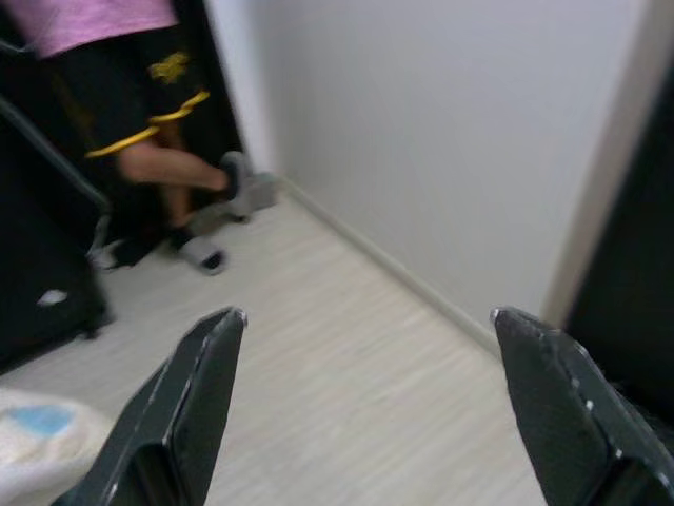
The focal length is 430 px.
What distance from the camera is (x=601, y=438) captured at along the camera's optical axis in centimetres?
6.8

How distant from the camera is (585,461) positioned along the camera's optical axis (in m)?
0.071

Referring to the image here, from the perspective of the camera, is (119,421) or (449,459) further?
(449,459)

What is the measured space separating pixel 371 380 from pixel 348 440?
149 mm

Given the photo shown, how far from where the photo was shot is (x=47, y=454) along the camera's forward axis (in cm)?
49.0

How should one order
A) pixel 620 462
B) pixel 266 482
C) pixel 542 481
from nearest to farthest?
pixel 620 462
pixel 542 481
pixel 266 482

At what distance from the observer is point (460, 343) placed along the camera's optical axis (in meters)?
0.996

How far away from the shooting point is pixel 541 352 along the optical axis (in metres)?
0.086

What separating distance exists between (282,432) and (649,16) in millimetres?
937

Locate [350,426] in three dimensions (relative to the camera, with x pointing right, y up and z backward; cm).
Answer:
(2.3, -37.2, -92.2)

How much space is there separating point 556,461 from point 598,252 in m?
0.866

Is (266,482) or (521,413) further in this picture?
(266,482)

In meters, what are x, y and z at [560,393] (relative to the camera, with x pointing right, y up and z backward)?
(0.041, -0.026, -0.079)

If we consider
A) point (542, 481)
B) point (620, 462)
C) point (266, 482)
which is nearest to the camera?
point (620, 462)

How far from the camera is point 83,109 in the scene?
100.7 cm

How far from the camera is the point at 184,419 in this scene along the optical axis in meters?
0.071

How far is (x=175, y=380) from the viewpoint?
0.078m

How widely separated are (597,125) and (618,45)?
107mm

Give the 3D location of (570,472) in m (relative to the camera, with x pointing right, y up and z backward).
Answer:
(0.040, -0.038, -0.074)

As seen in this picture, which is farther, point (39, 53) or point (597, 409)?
point (39, 53)

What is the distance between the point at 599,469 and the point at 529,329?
3.1 centimetres

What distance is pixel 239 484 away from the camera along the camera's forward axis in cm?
87.0

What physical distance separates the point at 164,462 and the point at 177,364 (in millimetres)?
18
